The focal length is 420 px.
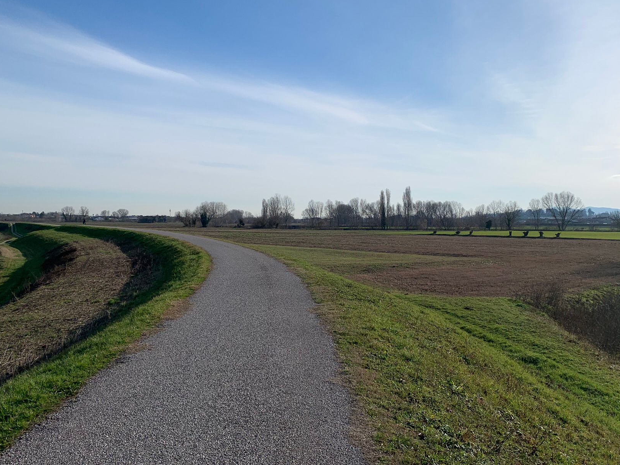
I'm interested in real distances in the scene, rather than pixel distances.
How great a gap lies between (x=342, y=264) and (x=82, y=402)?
25.3 m

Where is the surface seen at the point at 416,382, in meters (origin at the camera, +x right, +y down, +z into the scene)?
(1.84, 2.60, 7.22)

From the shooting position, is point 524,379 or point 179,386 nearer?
point 179,386

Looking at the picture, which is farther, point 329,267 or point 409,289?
point 329,267

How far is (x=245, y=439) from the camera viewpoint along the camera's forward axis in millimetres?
4629

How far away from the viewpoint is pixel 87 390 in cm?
587

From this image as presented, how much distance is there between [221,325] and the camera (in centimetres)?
961

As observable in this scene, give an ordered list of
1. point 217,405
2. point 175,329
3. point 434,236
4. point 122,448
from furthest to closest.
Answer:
point 434,236 → point 175,329 → point 217,405 → point 122,448

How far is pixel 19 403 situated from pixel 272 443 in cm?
344

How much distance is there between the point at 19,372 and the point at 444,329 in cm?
1131

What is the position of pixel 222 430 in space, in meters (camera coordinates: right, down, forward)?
(-1.02, 2.32, 4.81)

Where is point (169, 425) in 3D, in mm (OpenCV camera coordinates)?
(-1671, 2307, 4908)

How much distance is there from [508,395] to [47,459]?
773cm

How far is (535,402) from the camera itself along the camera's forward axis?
840cm

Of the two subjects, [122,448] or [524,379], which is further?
[524,379]

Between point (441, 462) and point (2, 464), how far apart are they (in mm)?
4551

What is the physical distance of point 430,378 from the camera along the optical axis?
25.0 ft

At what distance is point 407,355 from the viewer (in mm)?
8699

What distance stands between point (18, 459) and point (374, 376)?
4979 mm

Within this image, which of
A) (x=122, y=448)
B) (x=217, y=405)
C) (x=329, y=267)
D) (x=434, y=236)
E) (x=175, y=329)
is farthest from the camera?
(x=434, y=236)

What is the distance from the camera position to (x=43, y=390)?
19.0 ft

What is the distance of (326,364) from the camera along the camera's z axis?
24.0ft

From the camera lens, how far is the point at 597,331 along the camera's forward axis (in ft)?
59.0
